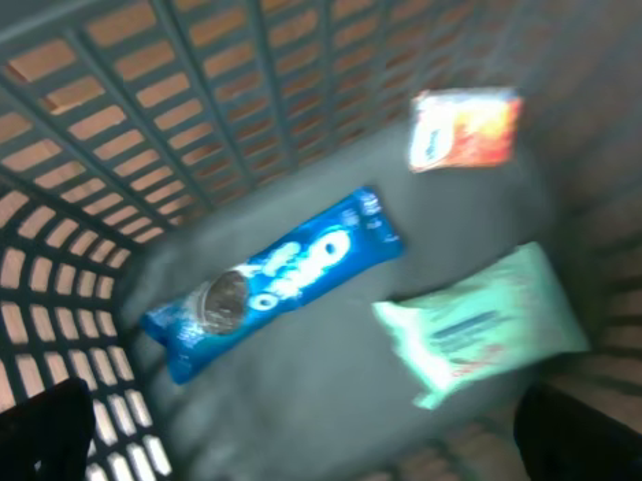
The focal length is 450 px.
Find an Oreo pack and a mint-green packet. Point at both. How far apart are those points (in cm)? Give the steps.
Oreo pack: pixel (271, 280), depth ≈ 33.4 cm
Mint-green packet: pixel (478, 336), depth ≈ 31.7 cm
Gap across the image ≈ 15.4 cm
Depth gap = 33.4 − 31.7 = 1.7 cm
Straight-line distance = √(gap across the image² + depth gap²) = √(15.4² + 1.7²) = 15.5 cm
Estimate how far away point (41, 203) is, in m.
0.251
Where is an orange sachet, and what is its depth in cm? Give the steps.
Pixel: (466, 129)
Edges: (410, 132), (515, 125)
Size in pixels = √((515 − 410)² + (132 − 125)²) = 105 px
Real size ≈ 8.1 cm
Depth = focal length × real size / size in pixels = 450 × 8.1 / 105 = 34.7 cm
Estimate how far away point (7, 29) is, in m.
0.158
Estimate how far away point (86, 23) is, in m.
0.170
